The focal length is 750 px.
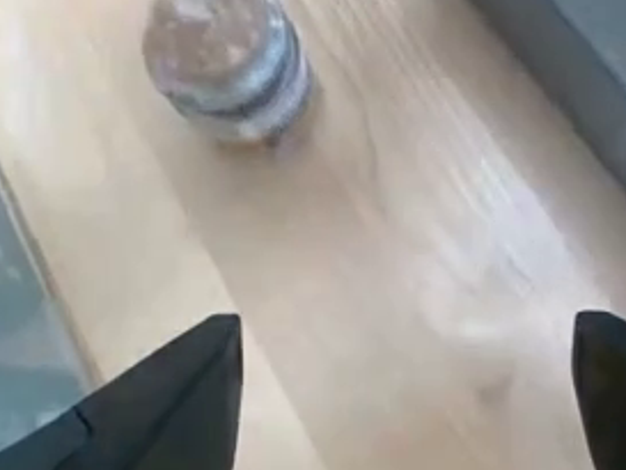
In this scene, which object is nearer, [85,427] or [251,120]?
[85,427]

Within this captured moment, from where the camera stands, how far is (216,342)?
9.2cm

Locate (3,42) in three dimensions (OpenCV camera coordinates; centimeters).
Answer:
(-10.8, -6.7, 25.8)

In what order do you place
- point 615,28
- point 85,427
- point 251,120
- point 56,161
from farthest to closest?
1. point 56,161
2. point 615,28
3. point 251,120
4. point 85,427

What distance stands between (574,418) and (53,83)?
19.7cm

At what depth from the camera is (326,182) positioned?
230mm

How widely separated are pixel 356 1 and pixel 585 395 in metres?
0.173

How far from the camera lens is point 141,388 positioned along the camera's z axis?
0.259 ft

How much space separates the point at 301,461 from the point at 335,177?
3.35 inches

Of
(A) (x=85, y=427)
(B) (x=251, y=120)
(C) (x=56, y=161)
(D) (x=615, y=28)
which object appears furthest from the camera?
(C) (x=56, y=161)

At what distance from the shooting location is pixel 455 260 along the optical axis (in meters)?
0.219

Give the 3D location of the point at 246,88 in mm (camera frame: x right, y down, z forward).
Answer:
(-16, -37, 185)

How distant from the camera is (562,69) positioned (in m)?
0.197

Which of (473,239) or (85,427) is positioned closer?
(85,427)

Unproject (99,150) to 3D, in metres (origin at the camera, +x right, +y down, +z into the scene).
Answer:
(-0.070, -0.028, 0.245)

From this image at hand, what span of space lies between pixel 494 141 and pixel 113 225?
0.403 feet

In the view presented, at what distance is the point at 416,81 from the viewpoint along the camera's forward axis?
231 millimetres

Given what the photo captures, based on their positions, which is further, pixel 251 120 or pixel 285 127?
pixel 285 127

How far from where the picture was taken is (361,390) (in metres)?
0.217

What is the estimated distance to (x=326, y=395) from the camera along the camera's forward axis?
21.8 centimetres

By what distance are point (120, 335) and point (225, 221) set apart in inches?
1.89

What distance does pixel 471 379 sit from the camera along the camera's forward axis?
212 millimetres

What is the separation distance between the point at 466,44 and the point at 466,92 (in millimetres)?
16
